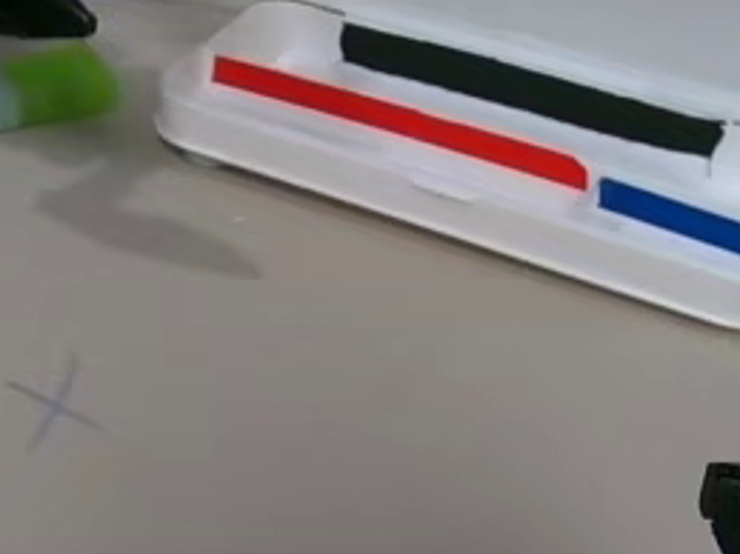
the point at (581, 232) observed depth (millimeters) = 326
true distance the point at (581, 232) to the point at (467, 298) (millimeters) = 38
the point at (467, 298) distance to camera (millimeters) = 316
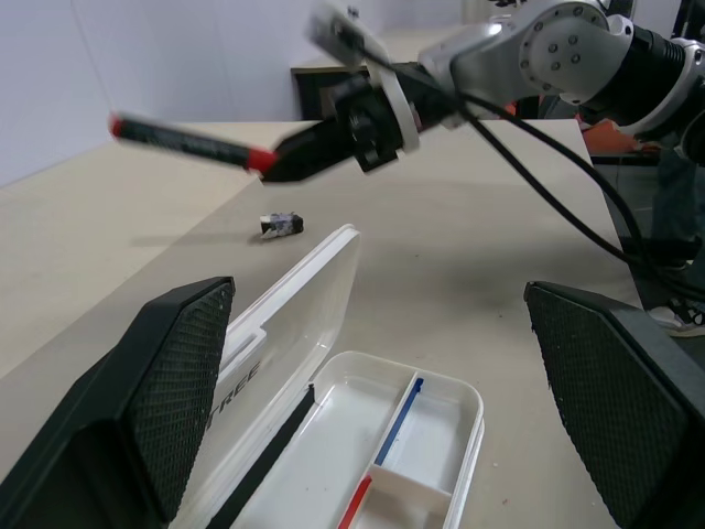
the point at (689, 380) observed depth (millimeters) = 60
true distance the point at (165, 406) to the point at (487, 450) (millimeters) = 172
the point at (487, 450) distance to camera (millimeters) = 198
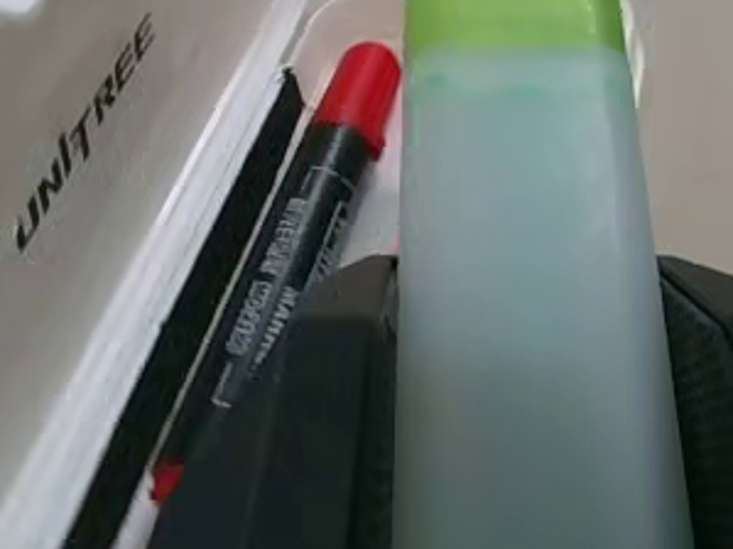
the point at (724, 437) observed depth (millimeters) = 73
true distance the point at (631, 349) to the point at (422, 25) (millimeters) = 49
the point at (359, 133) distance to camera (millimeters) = 220
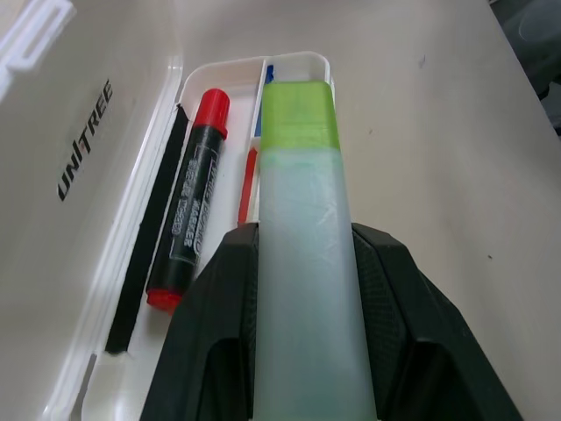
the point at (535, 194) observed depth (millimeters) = 139
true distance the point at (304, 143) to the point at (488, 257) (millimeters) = 85
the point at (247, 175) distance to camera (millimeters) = 167
